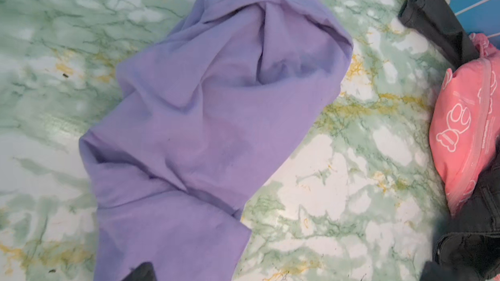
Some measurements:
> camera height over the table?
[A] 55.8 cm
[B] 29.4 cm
B
